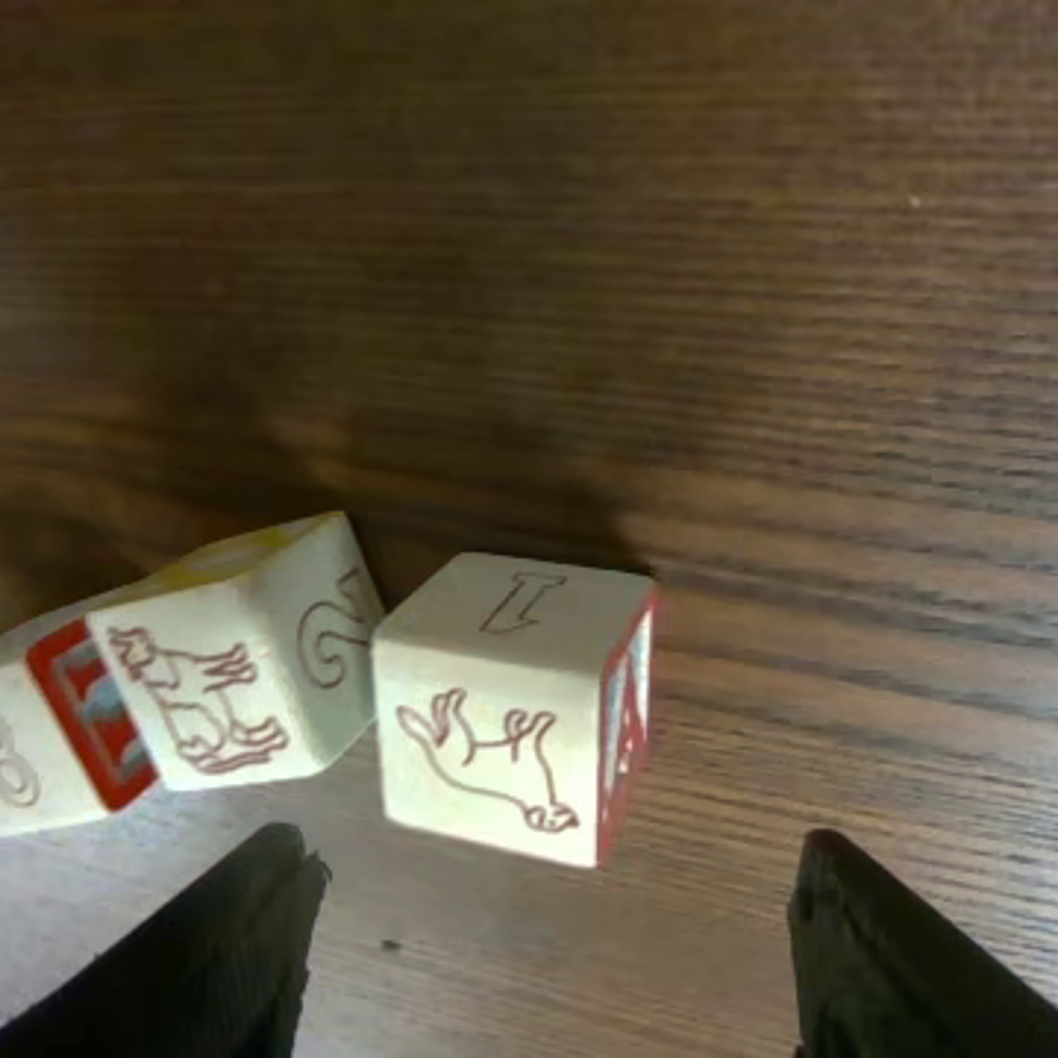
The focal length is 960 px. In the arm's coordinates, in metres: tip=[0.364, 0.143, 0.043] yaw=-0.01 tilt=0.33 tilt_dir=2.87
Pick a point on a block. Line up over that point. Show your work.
Block: pixel (512, 650)
Going straight down, the gripper lands at: (604, 758)
Error right in the image ≈ -0.013 m
Error up in the image ≈ 0.011 m
Image right, in the arm's axes = (cos(yaw), sin(yaw)) = (cos(-0.01), sin(-0.01)) = (1.000, -0.010)
Image up, in the arm's axes = (-sin(yaw), cos(yaw)) = (0.010, 1.000)
Move = error right · image right + error up · image up = -0.013 · (1.000, -0.010) + 0.011 · (0.010, 1.000) = (-0.013, 0.011) m
Goal = tip + move = (0.364, 0.143) + (-0.013, 0.011) = (0.351, 0.154) m
Distance to move = √((-0.013)² + 0.011²) = 0.017 m
Lined up already (within 0.02 m)? 0.017 < 0.02, so yes
